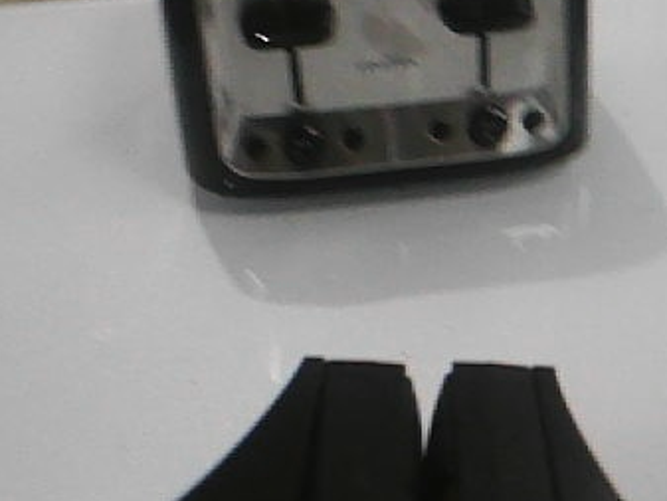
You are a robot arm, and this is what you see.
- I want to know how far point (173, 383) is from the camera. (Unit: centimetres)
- About 51.4 cm
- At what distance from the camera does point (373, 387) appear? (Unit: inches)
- About 4.3 in
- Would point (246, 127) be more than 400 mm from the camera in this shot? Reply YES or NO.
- YES
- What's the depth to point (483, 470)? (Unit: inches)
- About 3.6 in
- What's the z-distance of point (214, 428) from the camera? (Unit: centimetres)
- About 48.7 cm
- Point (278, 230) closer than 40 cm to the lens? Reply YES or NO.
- NO
